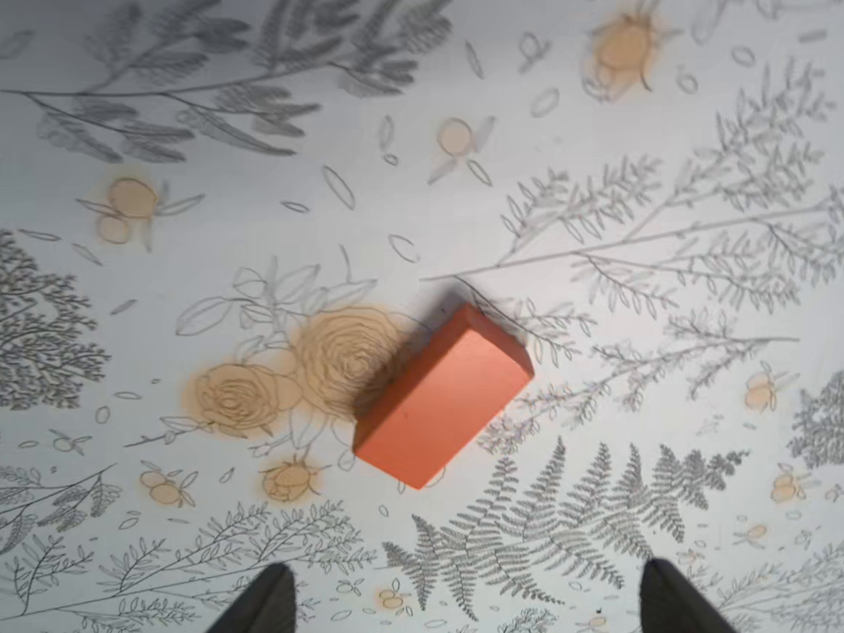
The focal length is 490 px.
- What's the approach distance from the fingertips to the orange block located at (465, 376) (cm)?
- 6.4cm ahead.
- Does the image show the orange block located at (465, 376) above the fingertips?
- Yes.
